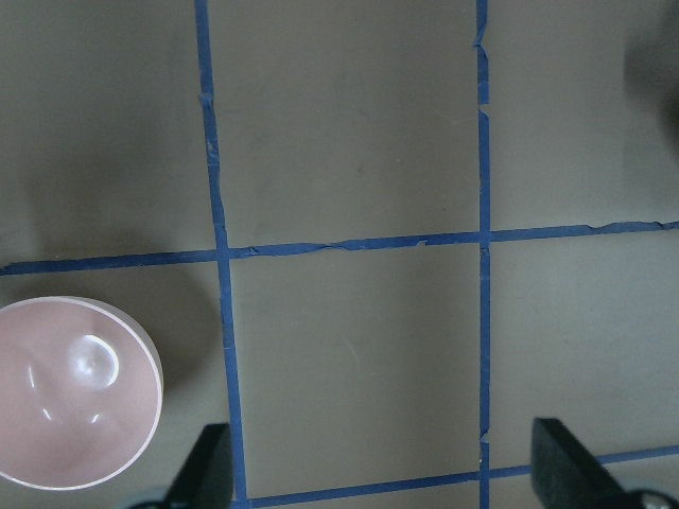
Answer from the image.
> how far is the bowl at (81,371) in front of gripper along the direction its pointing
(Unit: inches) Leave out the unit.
10.1
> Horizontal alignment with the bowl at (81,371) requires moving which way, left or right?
left
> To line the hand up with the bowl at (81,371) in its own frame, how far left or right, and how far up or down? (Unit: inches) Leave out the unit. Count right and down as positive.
[-9.3, 2.6]
